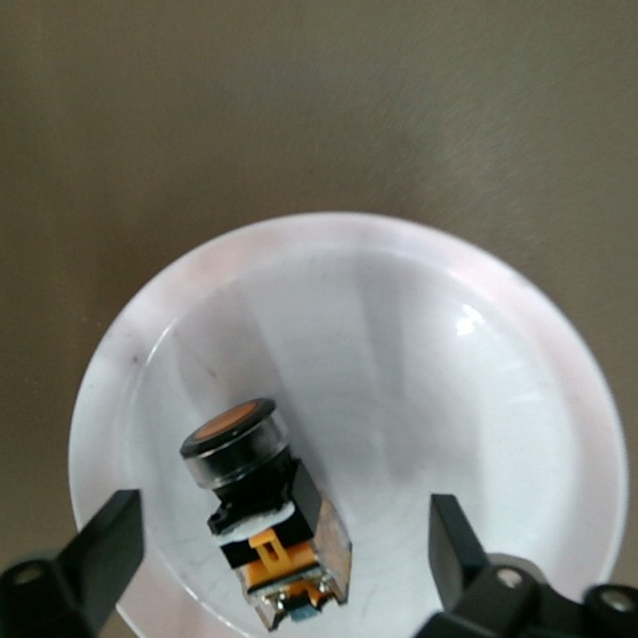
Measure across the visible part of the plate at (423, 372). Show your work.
Real size ≈ 17.9 cm
Opposite edges: (72, 425), (620, 425)
Apparent size = 620 - 72 = 548 px
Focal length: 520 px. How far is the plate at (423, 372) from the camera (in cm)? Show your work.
Depth = focal length * real size / apparent size = 520 * 17.9 / 548 = 17.0 cm
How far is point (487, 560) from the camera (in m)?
0.116
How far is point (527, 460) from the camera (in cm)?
17.5
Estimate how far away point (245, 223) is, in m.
0.176
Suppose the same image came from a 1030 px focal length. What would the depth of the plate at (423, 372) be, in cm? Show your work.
Depth = focal length * real size / apparent size = 1030 * 17.9 / 548 = 33.6 cm
